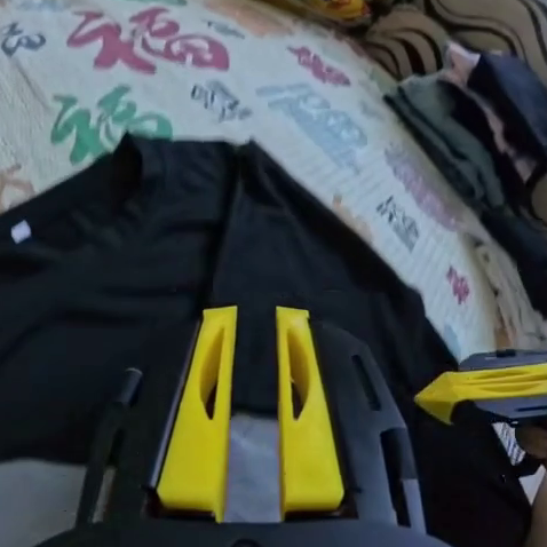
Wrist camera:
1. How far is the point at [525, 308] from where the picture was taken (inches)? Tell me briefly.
It's roughly 15.0in from the lens.
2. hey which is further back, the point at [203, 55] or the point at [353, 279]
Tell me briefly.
Looks like the point at [203, 55].
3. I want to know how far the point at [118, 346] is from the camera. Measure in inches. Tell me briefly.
About 6.7in.
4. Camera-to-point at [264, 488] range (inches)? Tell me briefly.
Close to 6.5in.
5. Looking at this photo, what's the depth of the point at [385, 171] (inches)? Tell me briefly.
Roughly 16.7in.
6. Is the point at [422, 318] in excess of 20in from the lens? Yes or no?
no
